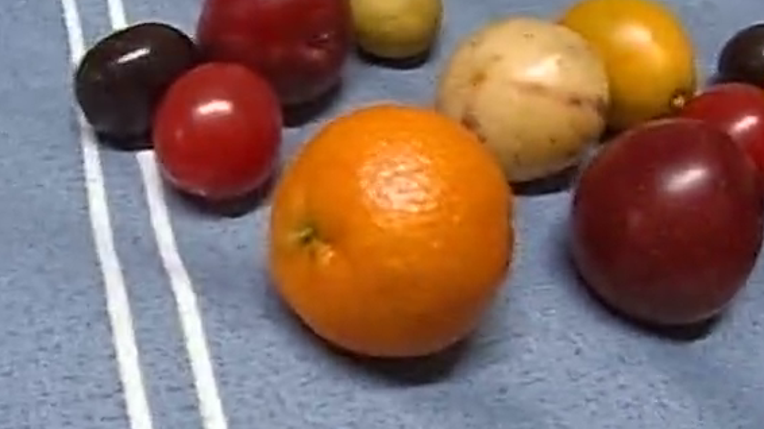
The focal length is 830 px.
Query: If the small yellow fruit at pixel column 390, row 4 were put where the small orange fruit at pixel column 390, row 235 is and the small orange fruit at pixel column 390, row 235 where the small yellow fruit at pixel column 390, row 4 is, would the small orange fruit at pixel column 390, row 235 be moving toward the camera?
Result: No.
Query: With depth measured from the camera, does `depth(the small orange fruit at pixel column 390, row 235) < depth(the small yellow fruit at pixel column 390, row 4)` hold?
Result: Yes.
